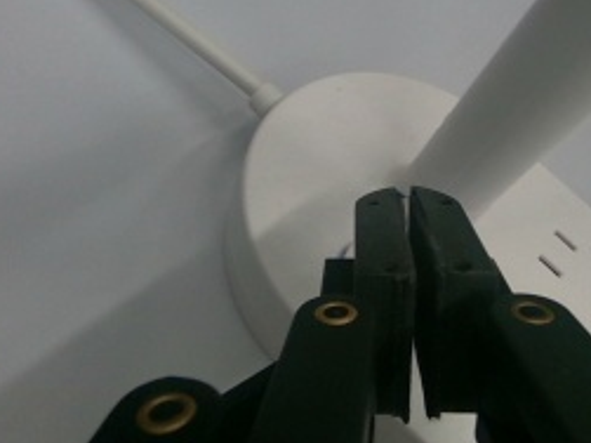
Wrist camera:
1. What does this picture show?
A dark robot gripper with its jaws nearly closed is held over a round white base with a cable and a thick white post, on a pale surface.
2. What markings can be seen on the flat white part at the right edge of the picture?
Two short parallel slots
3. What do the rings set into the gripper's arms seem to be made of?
They seem to be made of a brass-coloured metal.
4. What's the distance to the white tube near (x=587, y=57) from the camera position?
8 cm.
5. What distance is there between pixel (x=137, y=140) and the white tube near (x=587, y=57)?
12 cm.
